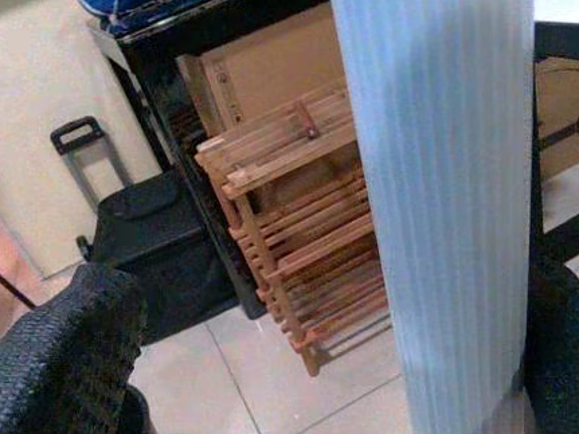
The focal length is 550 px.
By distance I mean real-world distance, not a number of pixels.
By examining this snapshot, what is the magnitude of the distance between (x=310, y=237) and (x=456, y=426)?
0.972m

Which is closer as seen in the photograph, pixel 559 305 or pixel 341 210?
pixel 559 305

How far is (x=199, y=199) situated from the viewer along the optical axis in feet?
3.644

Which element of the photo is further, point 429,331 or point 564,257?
point 564,257

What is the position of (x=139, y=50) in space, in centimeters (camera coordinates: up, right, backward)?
(29.5, -26.8, -96.4)

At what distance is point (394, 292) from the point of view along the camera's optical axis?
0.082 m

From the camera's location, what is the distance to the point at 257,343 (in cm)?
118.0

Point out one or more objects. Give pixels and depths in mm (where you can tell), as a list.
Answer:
- black trolley case [148,246]
- handle [437,192]: 68 mm

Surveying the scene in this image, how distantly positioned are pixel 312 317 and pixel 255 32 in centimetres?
57.1

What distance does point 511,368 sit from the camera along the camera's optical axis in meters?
0.083

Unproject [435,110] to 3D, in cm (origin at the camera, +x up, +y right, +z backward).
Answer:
(1.2, 1.7, -6.3)

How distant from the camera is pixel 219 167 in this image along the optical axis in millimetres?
937

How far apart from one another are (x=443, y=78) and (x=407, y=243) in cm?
2.3

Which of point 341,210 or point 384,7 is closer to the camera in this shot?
point 384,7

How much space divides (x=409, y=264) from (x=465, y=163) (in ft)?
0.055

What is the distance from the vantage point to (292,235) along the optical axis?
1039 mm

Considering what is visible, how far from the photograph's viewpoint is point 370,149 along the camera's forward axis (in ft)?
0.231

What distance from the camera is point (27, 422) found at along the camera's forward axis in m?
0.060
